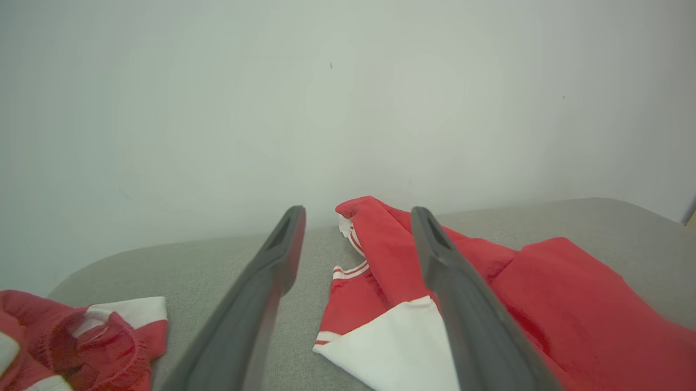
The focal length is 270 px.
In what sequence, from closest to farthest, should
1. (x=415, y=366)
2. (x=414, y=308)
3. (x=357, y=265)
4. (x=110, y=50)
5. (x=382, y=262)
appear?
1. (x=415, y=366)
2. (x=414, y=308)
3. (x=382, y=262)
4. (x=357, y=265)
5. (x=110, y=50)

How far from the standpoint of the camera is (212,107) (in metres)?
0.464

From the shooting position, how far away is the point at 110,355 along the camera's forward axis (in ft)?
0.655

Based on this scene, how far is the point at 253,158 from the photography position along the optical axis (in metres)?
0.515

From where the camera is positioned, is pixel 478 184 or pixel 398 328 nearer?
pixel 398 328

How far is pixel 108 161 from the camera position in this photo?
45.8cm

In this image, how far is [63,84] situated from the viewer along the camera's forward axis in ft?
1.307

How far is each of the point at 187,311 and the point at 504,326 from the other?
0.306m

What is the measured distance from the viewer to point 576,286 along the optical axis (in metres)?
0.243

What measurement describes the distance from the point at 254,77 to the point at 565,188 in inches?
34.17

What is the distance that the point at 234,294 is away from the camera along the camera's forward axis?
7.0 cm

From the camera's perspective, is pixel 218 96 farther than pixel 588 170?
No

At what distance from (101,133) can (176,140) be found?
0.122 meters

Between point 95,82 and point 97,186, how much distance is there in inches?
7.32

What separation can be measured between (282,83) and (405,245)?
37.0 cm

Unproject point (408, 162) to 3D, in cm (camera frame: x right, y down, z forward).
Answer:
(13.7, -10.1, 59.7)

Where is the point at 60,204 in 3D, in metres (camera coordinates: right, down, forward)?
(-0.544, -0.002, 0.466)

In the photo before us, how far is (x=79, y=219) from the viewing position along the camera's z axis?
1.594 ft

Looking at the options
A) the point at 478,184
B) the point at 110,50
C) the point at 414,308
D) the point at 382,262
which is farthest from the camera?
the point at 478,184

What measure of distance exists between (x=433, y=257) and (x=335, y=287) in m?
0.220

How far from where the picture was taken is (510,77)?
57.0 cm

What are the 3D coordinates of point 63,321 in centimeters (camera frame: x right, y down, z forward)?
(-21.8, 8.9, 18.6)

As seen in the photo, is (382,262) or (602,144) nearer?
(382,262)
